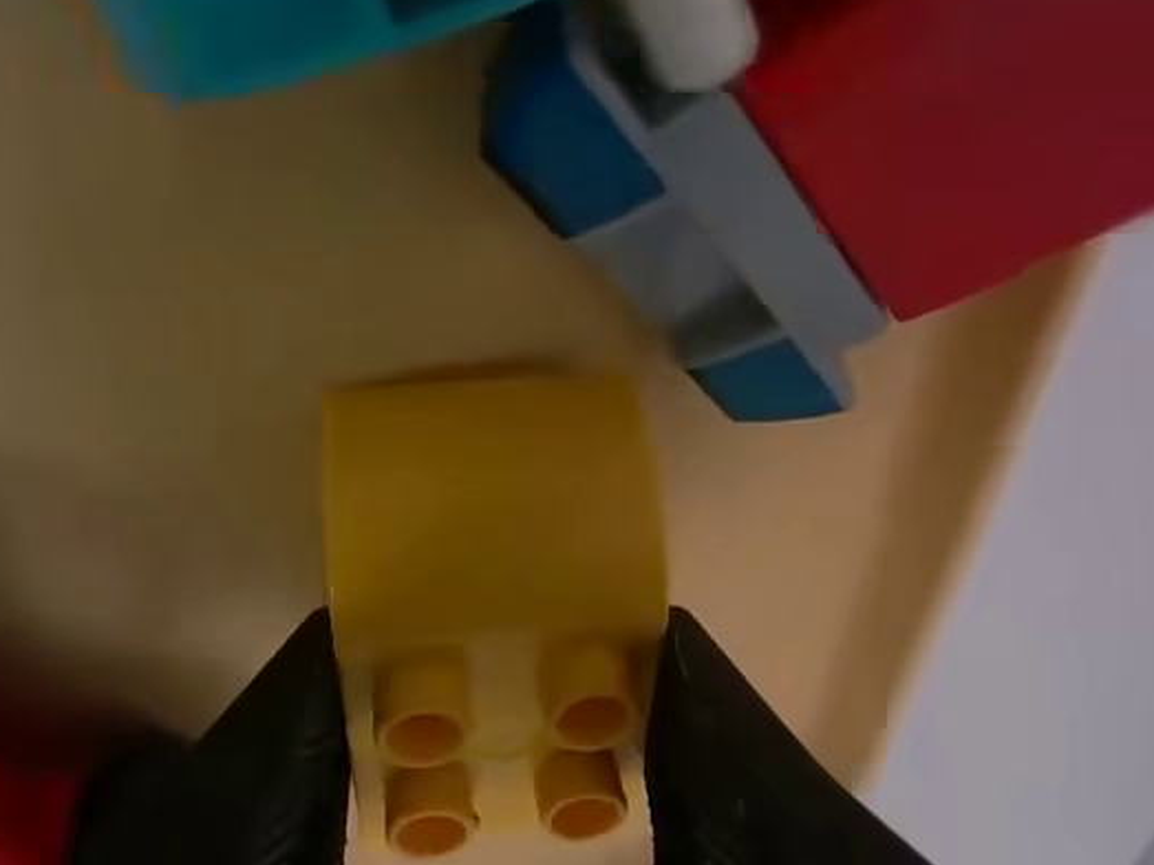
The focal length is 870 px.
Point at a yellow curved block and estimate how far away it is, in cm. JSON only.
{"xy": [499, 504], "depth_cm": 8.3}
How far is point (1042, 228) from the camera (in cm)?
7.5
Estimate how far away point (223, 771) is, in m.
0.060
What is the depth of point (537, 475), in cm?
8.5
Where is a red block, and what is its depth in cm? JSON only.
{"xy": [991, 51], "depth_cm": 6.5}
